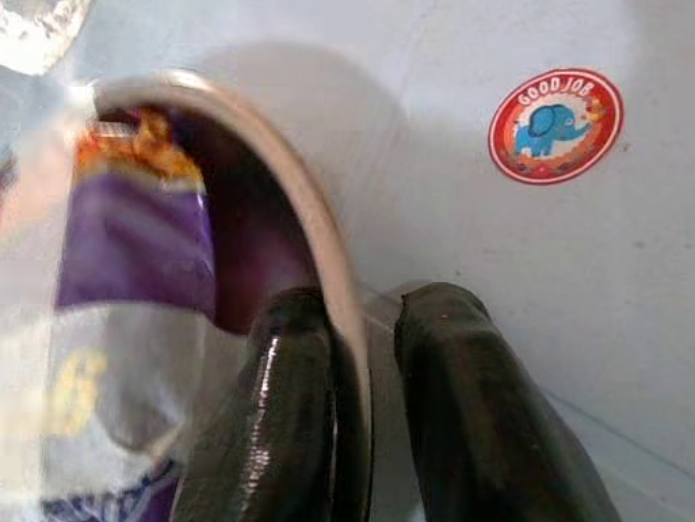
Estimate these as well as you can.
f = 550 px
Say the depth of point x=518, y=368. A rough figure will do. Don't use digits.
Sixty-nine millimetres.
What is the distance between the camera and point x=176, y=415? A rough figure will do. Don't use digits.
Ninety-six millimetres.
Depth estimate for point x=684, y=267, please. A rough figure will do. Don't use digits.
Eighty-seven millimetres.
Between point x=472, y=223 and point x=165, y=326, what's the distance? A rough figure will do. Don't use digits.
Sixty-two millimetres.
